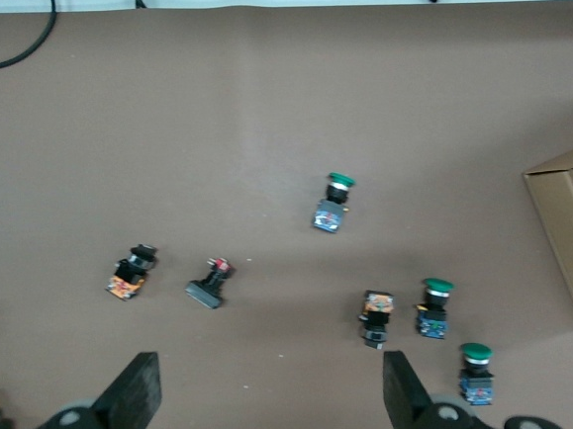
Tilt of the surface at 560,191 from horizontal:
90 deg
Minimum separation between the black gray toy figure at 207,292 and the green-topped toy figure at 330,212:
12.6 cm
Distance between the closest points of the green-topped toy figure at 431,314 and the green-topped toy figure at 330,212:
14.2 cm
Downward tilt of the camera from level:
89 deg
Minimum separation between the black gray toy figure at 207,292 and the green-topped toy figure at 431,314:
26.0 cm
